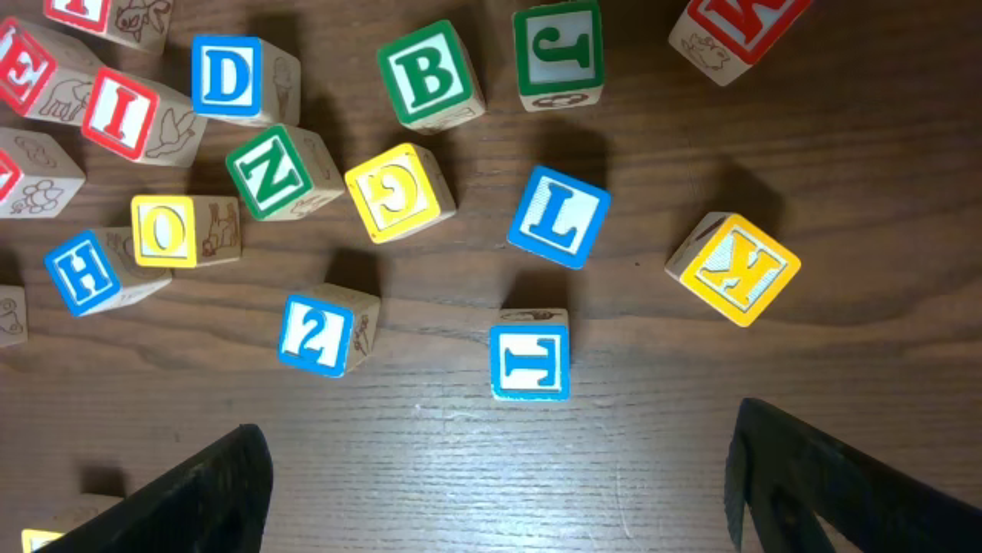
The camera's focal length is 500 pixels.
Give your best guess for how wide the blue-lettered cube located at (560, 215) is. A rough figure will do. 3cm
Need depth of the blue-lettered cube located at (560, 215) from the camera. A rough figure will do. 18cm
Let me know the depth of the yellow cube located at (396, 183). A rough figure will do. 19cm
